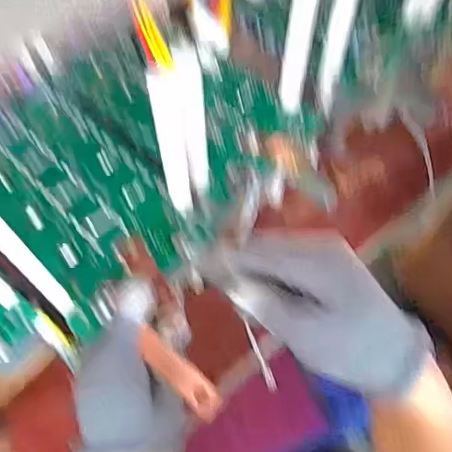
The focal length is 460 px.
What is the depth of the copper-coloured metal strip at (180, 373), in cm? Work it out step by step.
Endpoints: (138, 333), (217, 412)
Physical size ≈ 7.7 cm
Apparent size = √((217 - 138)² + (412 - 333)²) = 112 px
Depth = focal length × physical size / apparent size = 460 × 7.7 / 112 = 31.6 cm
